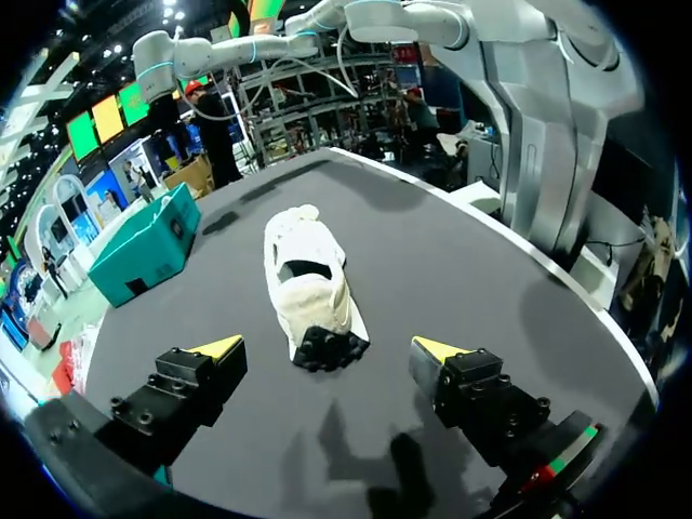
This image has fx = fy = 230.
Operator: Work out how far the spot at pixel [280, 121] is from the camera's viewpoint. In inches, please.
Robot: Looks like 79.7 inches.
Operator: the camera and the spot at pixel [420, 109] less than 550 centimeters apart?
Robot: yes
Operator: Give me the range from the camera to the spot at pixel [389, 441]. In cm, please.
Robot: About 15.9 centimeters.
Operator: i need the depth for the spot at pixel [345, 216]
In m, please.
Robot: About 0.474 meters.
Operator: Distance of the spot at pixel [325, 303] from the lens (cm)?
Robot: About 18.7 centimeters from the camera.
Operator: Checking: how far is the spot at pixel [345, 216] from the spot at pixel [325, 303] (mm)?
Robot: ~315 millimeters
